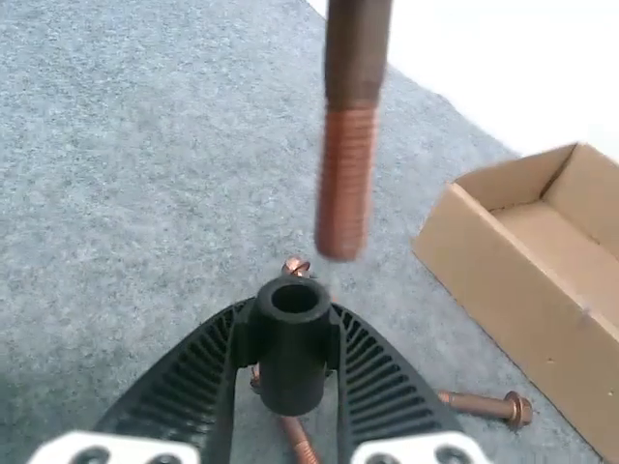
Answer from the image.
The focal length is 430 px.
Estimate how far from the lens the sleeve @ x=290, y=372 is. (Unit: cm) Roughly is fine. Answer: I'd say 12cm.
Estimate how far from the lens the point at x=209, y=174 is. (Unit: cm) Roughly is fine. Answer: I'd say 34cm.
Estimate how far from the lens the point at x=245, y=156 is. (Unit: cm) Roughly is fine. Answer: I'd say 36cm.
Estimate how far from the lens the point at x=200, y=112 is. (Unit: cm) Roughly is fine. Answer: I'd say 39cm.
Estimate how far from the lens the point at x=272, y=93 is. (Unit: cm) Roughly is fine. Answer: I'd say 45cm.
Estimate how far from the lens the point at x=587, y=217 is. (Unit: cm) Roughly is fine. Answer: I'd say 40cm.
